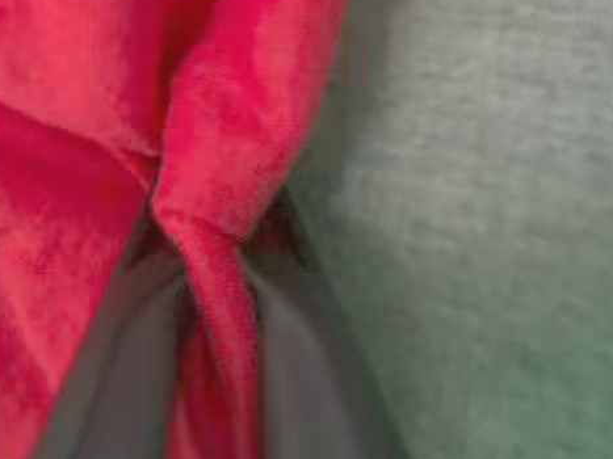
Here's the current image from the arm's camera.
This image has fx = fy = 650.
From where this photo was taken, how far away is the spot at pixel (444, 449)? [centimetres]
Somewhere near 9.0 centimetres.
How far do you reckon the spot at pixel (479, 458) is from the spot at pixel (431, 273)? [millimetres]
My estimate is 24 millimetres.
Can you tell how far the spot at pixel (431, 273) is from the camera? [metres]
Roughly 0.084 metres.
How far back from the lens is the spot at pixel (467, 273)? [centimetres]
Estimated at 8.2 centimetres.
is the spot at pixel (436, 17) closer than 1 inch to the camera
no
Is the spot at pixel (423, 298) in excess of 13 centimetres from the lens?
no
